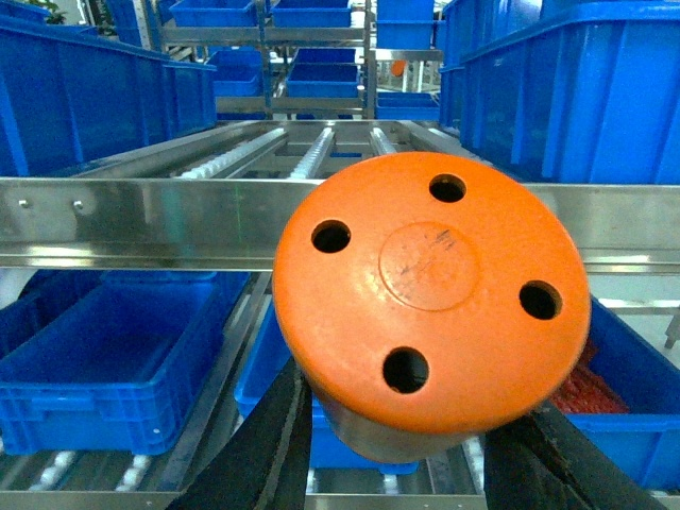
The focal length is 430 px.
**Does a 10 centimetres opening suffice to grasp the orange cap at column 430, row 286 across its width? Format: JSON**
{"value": true}

